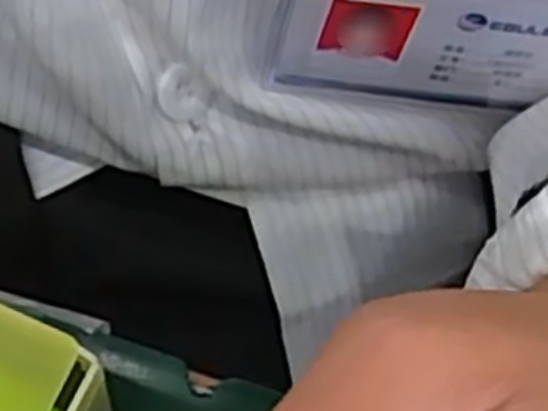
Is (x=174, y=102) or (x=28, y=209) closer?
(x=174, y=102)

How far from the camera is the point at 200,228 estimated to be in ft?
1.264

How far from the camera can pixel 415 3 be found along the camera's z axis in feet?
0.954

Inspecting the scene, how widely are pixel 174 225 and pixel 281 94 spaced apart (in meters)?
0.076

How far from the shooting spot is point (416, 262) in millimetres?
407

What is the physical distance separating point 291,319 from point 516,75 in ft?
0.418

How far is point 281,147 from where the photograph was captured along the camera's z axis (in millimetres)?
362

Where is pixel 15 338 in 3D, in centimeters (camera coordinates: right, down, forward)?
(-4.1, 2.1, 16.3)

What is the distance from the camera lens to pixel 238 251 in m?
0.385

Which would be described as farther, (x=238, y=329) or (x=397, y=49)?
(x=238, y=329)

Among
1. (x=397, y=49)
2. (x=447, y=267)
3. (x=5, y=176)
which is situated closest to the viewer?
(x=397, y=49)

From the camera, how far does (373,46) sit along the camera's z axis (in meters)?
0.309

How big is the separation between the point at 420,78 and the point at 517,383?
0.173 m

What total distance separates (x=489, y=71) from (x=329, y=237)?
0.098 meters

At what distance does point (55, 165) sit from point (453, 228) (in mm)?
156

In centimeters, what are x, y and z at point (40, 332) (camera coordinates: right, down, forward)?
(-3.7, 2.0, 16.3)

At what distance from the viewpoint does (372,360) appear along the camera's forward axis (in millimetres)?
163

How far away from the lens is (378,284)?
39.6cm

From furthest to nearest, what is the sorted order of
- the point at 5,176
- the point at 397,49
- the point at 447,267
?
1. the point at 447,267
2. the point at 5,176
3. the point at 397,49

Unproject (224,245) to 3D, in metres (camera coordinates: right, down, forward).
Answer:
(-0.019, 0.015, 0.386)

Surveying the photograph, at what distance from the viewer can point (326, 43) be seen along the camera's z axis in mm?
308

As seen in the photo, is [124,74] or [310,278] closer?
[124,74]

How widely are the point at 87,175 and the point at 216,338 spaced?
7.8 centimetres
